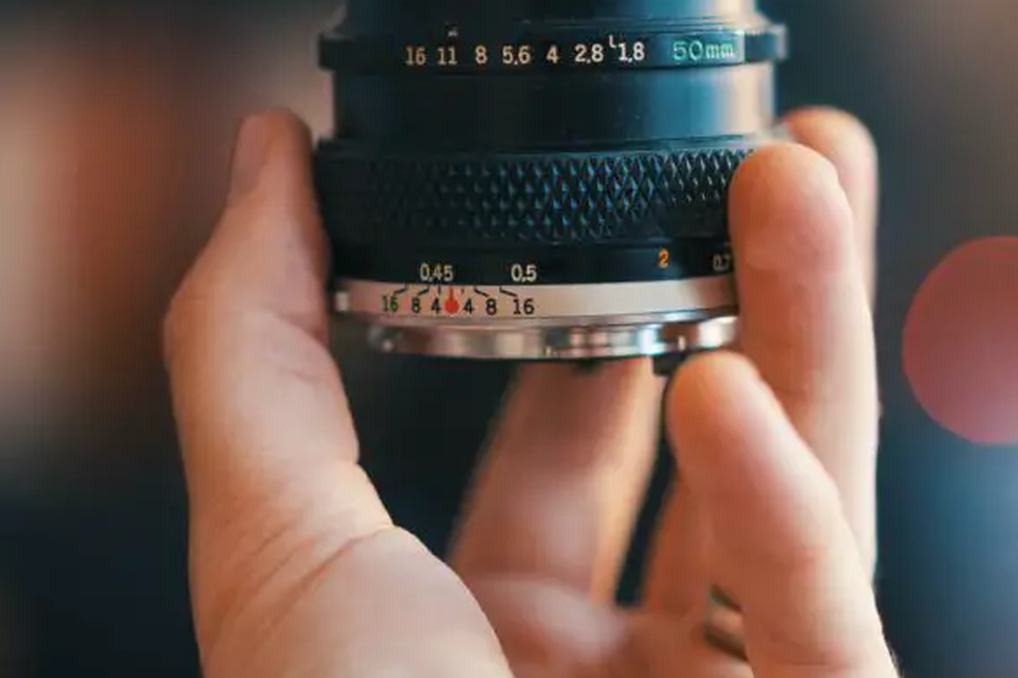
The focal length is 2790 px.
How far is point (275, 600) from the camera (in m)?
0.35
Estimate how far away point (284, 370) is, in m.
0.36
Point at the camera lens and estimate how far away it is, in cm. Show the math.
Location: (542, 146)
Endpoints: (332, 251), (777, 28)
Apparent span = √((777 − 332)² + (251 − 28)²) = 498 px
True span ≈ 6.4 cm
Depth = focal length × true span / apparent span = 2790 × 6.4 / 498 = 35.9 cm
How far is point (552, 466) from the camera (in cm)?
41.8
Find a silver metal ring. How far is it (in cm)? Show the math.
Location: (554, 337)
Endpoints: (370, 340), (735, 333)
Apparent span = √((735 − 370)² + (340 − 333)²) = 365 px
True span ≈ 4.7 cm
Depth = focal length × true span / apparent span = 2790 × 4.7 / 365 = 35.9 cm
